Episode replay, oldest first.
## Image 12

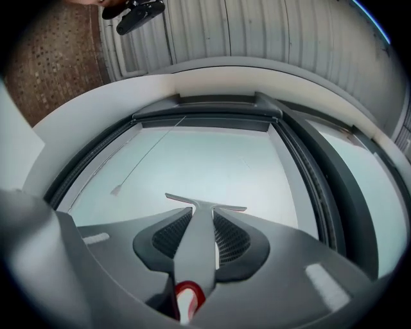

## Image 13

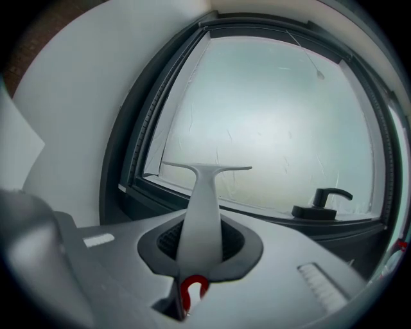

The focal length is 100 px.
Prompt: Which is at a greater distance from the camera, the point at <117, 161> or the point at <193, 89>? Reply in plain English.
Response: I think the point at <193, 89>.

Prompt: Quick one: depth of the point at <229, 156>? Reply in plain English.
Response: That's 20.3 centimetres.

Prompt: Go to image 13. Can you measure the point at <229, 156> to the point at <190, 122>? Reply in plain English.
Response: Somewhere around 13.8 centimetres.

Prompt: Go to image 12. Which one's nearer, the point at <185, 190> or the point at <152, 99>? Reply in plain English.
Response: The point at <185, 190> is nearer.

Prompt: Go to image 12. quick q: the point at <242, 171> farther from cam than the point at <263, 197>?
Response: yes

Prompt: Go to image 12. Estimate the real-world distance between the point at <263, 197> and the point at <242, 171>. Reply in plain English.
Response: That's roughly 9.6 centimetres.

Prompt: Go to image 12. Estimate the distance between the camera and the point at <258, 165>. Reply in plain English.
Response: Roughly 28.6 centimetres from the viewpoint.

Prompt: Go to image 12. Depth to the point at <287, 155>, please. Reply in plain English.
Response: The depth is 24.1 centimetres.

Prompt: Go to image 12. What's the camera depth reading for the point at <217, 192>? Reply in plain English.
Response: Estimated at 23.6 centimetres.

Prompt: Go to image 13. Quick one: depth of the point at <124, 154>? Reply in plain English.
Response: Close to 18.6 centimetres.

